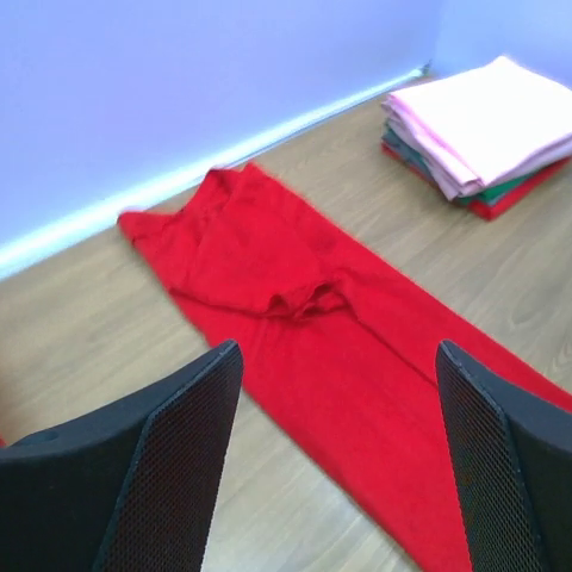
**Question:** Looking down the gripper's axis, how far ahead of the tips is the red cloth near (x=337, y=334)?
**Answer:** 0.221 m in the pointing direction.

